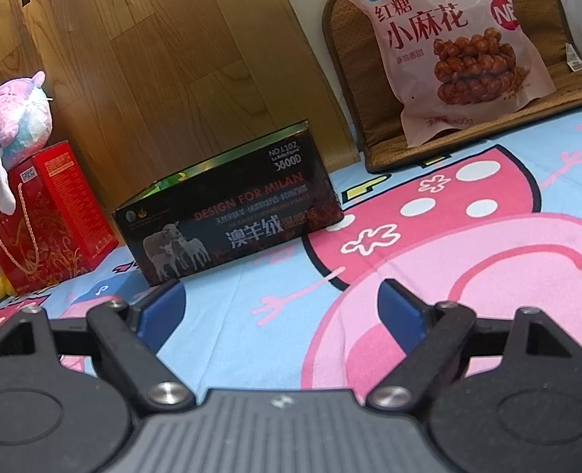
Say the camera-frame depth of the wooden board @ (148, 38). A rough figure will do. 453 mm.
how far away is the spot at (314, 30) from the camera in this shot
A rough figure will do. 447 mm.
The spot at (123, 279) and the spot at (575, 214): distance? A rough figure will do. 432 mm.
